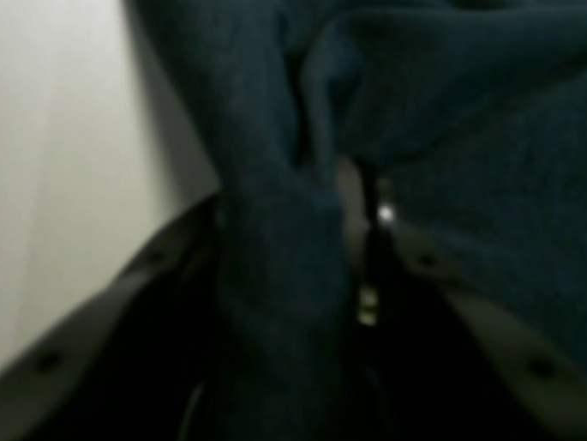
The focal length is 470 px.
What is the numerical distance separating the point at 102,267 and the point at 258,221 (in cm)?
4.4

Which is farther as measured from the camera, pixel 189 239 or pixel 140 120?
pixel 140 120

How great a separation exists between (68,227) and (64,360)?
2.10 inches

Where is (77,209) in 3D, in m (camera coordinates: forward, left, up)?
(0.109, 0.051, 0.003)

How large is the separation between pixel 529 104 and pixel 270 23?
7.4 cm

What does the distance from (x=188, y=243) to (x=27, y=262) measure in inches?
1.66

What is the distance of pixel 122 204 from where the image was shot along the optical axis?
0.11 m

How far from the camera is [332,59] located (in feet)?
0.38

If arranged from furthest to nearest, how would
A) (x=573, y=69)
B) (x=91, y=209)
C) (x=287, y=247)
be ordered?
(x=573, y=69), (x=91, y=209), (x=287, y=247)

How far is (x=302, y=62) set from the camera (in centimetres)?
11.5

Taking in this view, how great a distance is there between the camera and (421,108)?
11.9 centimetres

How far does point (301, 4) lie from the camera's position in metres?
0.12

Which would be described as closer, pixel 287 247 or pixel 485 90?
pixel 287 247

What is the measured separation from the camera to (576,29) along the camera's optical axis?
133mm

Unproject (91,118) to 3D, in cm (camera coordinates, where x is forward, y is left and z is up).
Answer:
(11.1, 4.8, 2.4)

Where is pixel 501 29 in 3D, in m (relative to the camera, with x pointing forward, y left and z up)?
(0.126, -0.056, 0.052)

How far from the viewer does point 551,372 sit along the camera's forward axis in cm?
6.2

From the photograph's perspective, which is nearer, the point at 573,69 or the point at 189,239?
the point at 189,239

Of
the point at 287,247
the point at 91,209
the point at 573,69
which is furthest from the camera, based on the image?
the point at 573,69

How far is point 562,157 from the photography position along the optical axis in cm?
12.8

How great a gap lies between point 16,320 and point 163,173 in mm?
47

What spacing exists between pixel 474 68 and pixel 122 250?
0.333ft

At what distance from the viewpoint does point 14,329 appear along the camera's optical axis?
4.09 inches
